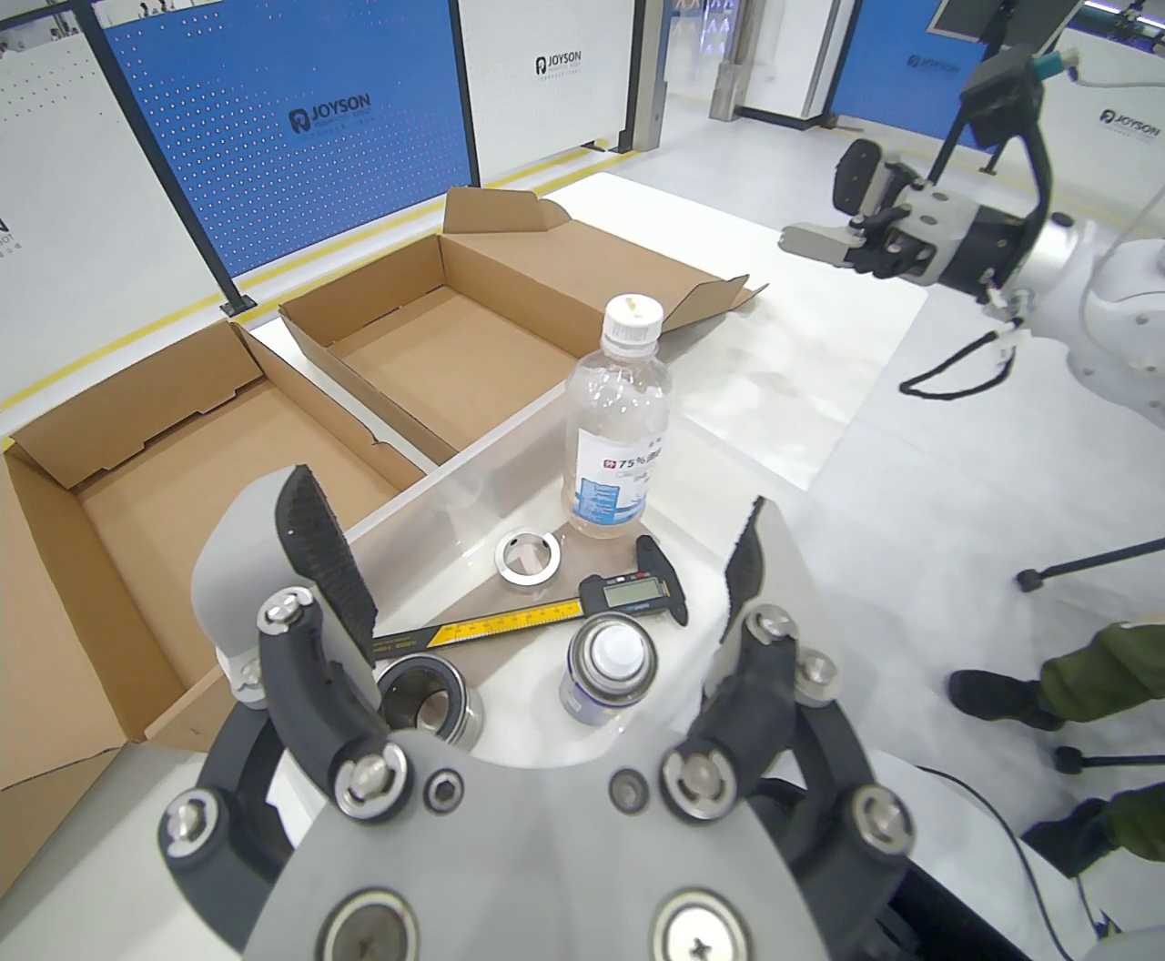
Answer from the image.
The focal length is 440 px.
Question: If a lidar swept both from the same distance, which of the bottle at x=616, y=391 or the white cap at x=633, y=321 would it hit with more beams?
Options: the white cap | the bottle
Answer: the bottle

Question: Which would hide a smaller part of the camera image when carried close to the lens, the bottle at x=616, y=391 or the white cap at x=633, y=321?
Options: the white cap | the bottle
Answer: the white cap

